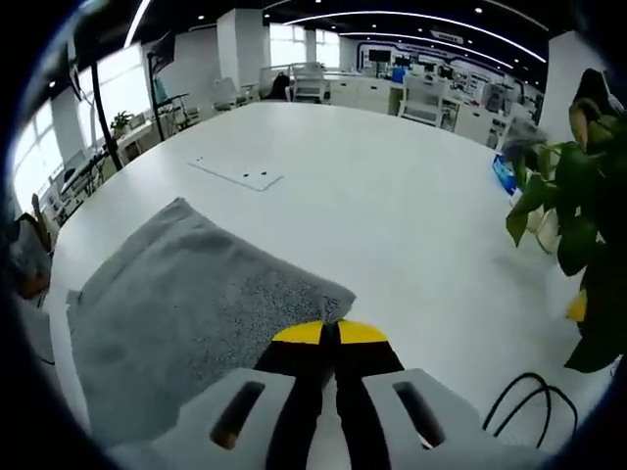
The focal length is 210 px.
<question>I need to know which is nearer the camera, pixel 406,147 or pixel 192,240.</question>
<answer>Pixel 192,240</answer>
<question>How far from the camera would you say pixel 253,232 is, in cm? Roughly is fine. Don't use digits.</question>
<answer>Twenty-four centimetres</answer>
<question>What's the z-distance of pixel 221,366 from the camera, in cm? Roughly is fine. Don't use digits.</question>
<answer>Twelve centimetres</answer>
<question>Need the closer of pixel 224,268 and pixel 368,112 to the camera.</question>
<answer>Pixel 224,268</answer>
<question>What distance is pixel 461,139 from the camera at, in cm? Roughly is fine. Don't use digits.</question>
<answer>Fifty-four centimetres</answer>
